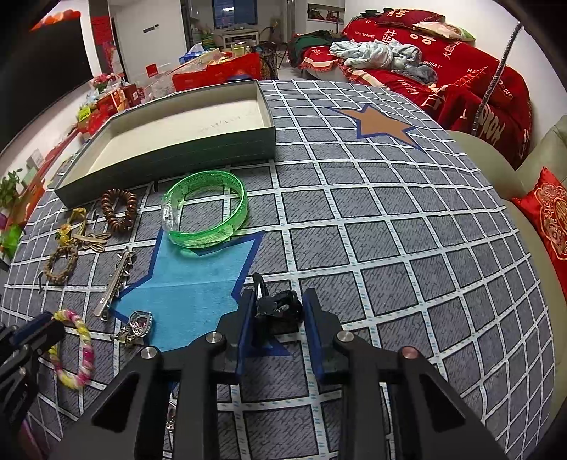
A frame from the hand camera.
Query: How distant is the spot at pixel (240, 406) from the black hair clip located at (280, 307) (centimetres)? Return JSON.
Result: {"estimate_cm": 6.3}
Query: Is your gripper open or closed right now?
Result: It looks closed, or nearly so, around a small black object.
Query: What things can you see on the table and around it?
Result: I can see a tray, a green ring, several bracelets and hair ties, metal clips and a small black object on a checked cloth, with a red-covered sofa behind.
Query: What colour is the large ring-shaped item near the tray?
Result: Translucent green
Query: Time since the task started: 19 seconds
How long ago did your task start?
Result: The task started 19 seconds ago.
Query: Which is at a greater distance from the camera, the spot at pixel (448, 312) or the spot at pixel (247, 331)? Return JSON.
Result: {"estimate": "spot at pixel (448, 312)"}
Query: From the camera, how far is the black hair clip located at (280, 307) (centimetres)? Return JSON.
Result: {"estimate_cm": 11.3}
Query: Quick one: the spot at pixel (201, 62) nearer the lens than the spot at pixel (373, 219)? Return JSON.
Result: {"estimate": false}
